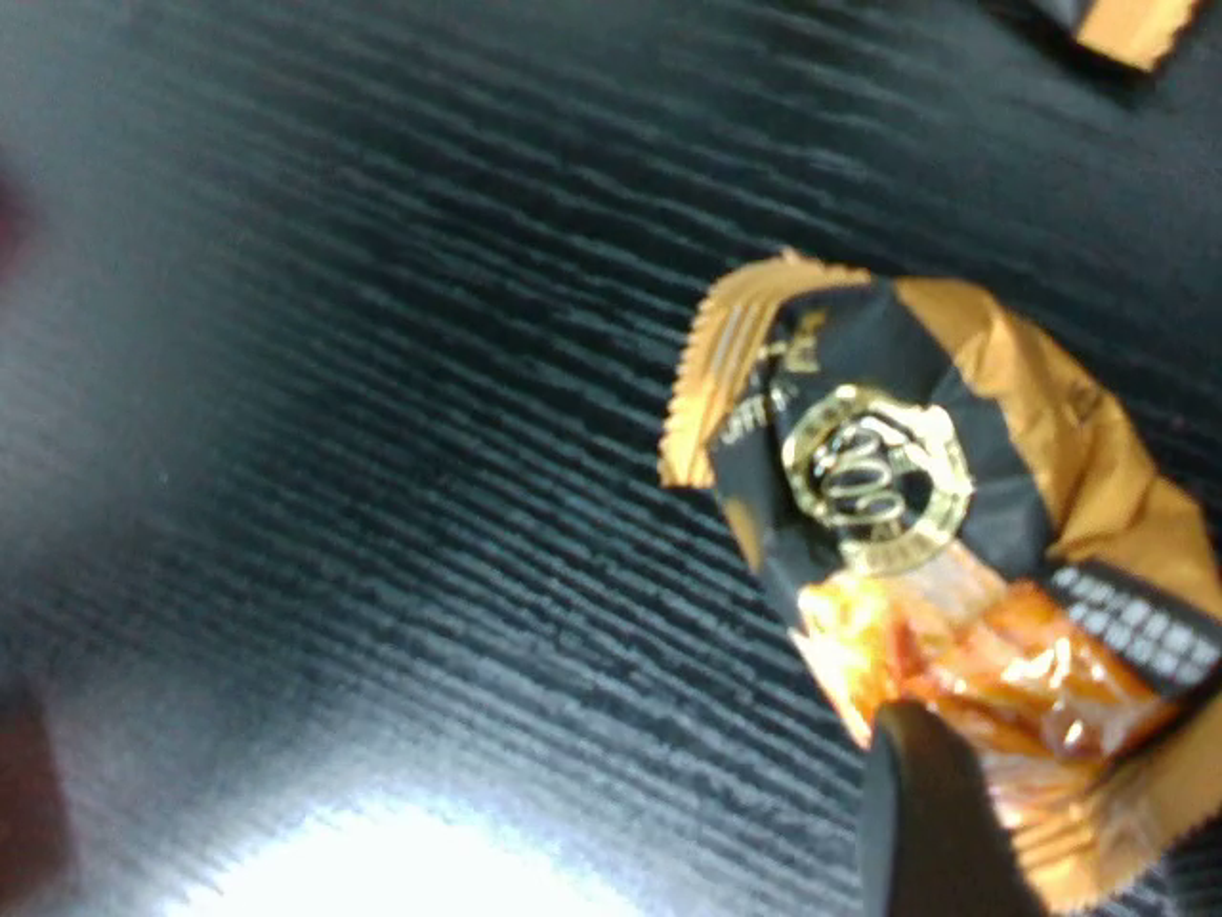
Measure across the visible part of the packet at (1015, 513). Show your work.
Physical size ~ 4.3 cm
Edge pixels: (811, 669), (1129, 426)
Apparent size = sqrt((1129 - 811)**2 + (669 - 426)**2) = 400 px
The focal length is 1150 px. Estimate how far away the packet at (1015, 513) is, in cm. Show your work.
Depth = focal length * physical size / apparent size = 1150 * 4.3 / 400 = 12.4 cm
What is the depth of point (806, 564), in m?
0.13
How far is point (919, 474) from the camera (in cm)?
12.7
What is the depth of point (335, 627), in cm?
17.0
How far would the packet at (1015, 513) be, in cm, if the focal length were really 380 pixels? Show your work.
Depth = focal length * physical size / apparent size = 380 * 4.3 / 400 = 4.1 cm
